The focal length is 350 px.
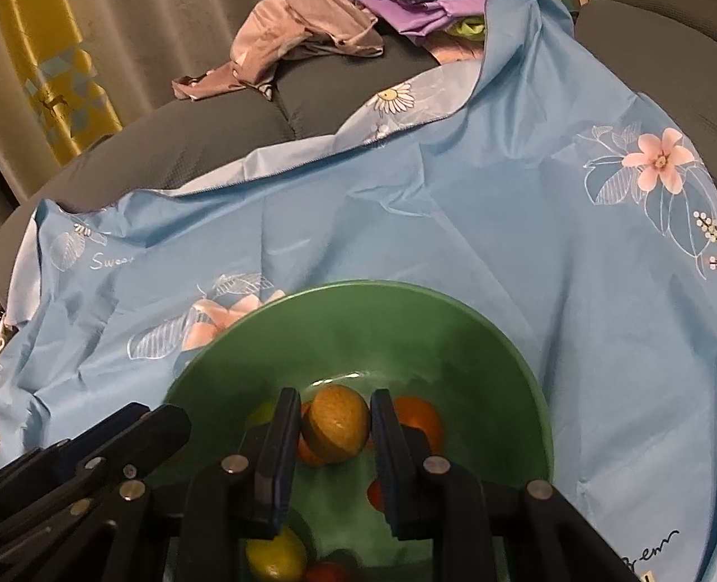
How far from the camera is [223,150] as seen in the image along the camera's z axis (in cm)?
48.3

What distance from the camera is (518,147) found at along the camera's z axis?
17.30 inches

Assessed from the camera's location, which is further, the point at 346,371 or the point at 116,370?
the point at 116,370

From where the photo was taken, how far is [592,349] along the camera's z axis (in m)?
0.213

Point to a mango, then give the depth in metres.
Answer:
(339,424), 0.103 metres

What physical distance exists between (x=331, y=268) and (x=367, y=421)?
0.764 ft

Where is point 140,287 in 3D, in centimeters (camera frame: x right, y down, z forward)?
(-29.9, -0.9, 40.5)

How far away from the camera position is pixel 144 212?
0.457 meters

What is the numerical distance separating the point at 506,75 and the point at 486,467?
1.665 ft

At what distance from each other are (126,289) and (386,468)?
1.573 feet

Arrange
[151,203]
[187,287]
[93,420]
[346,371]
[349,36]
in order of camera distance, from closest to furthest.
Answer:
1. [346,371]
2. [93,420]
3. [187,287]
4. [349,36]
5. [151,203]

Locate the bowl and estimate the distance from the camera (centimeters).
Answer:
(504, 350), 15.2 centimeters

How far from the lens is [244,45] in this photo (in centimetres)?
44.1

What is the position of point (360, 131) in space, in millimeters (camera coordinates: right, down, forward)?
(5, -230, 457)

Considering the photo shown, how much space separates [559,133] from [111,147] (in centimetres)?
74.3

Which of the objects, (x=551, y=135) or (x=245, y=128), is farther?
(x=245, y=128)

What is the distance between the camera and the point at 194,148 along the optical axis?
18.62 inches

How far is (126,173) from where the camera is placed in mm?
452

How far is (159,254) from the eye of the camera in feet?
1.535
